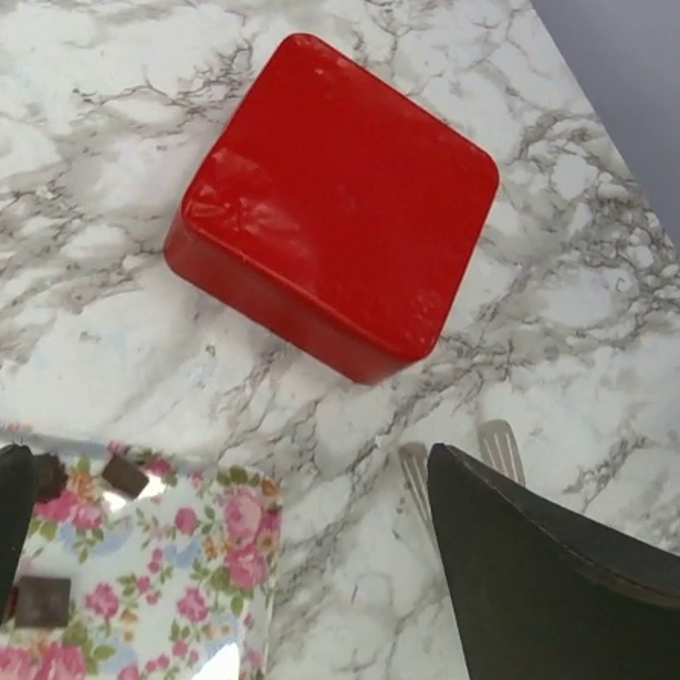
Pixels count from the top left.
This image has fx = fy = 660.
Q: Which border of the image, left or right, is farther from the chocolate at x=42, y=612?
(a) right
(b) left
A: (a) right
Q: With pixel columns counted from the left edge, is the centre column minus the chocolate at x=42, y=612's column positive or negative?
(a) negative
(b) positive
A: (b) positive
